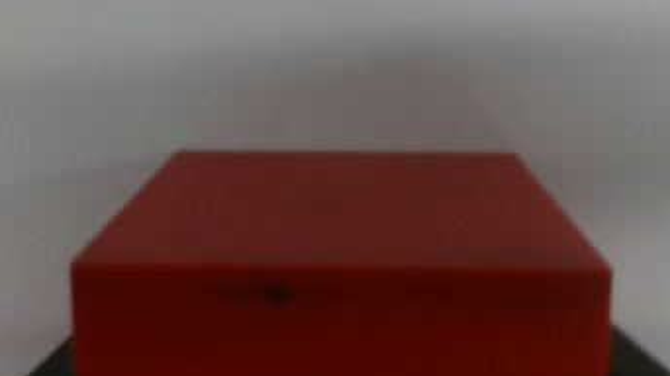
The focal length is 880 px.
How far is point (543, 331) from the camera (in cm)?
8.8
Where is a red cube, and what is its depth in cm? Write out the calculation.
Pixel: (339, 304)
Endpoints: (75, 317), (608, 317)
Apparent span = 608 - 75 = 533 px
Physical span ~ 5.3 cm
Distance = focal length * physical span / apparent span = 880 * 5.3 / 533 = 8.8 cm
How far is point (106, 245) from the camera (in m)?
0.09
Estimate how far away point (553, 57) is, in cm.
12.8
